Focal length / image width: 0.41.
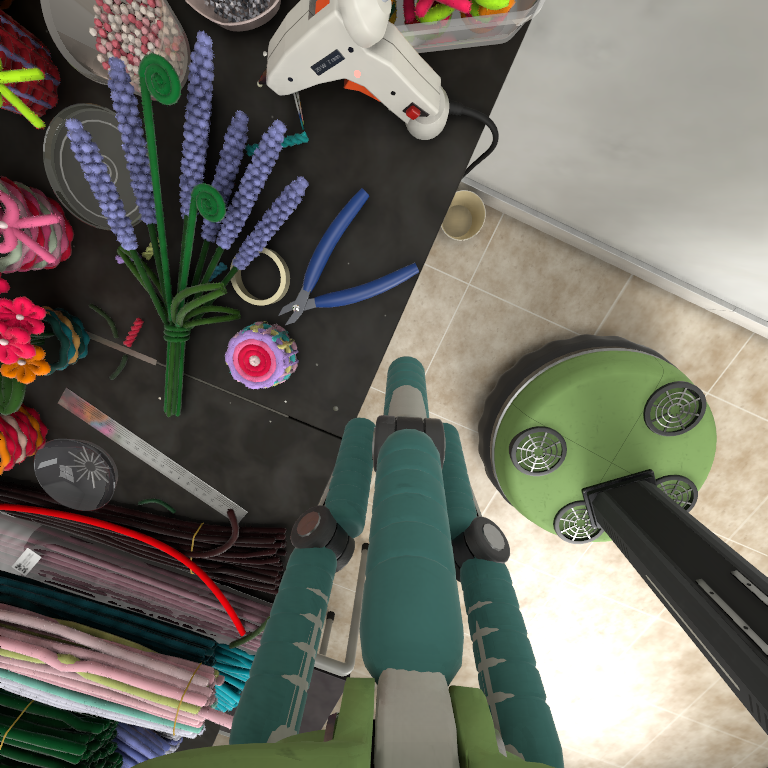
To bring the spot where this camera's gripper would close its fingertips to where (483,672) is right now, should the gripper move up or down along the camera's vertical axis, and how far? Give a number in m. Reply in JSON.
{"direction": "down", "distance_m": 0.047}

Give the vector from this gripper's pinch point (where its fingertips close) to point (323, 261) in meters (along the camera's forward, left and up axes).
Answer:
(0.146, 0.056, 0.116)

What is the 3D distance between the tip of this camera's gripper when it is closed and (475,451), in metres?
1.070

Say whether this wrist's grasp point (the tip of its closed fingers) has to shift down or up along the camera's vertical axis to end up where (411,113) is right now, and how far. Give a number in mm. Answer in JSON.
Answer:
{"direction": "up", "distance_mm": 197}

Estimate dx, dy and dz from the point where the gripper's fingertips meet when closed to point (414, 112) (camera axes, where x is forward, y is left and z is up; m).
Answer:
(0.097, -0.013, 0.197)

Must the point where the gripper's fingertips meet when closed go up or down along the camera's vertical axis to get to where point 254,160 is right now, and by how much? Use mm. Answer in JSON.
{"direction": "up", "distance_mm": 165}

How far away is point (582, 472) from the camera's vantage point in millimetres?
875

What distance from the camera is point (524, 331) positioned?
3.330ft

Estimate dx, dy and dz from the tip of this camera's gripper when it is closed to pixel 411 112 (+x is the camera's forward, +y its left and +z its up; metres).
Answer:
(0.097, -0.011, 0.197)

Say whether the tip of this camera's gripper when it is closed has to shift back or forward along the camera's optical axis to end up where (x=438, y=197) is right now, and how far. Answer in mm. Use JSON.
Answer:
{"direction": "forward", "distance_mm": 135}

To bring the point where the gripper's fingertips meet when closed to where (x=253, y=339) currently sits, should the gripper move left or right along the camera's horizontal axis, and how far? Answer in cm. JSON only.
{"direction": "left", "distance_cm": 11.1}

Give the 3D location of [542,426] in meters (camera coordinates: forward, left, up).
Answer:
(0.845, -0.390, -0.105)

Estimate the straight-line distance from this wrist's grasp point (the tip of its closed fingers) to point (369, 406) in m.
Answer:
0.984

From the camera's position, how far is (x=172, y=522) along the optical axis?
35.8cm

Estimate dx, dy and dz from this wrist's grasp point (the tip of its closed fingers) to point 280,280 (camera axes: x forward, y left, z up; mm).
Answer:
(160, 94, 105)

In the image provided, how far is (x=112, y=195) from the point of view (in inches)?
8.76

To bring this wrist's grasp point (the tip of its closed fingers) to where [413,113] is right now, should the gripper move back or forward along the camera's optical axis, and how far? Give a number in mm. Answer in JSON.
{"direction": "forward", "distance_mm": 97}
